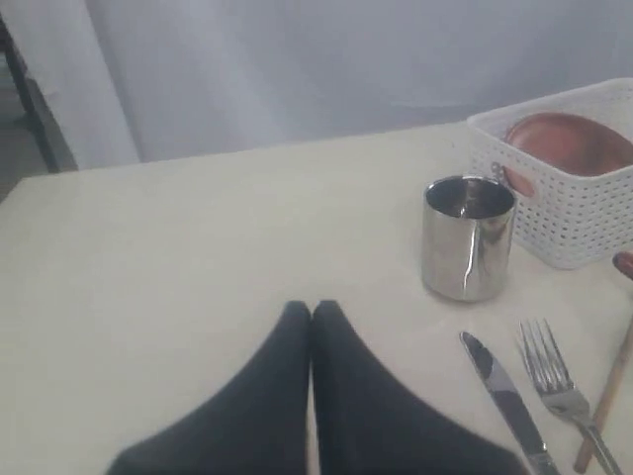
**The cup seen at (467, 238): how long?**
Approximately 0.098m.

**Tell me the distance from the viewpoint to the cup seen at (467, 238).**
It's 0.341m away.

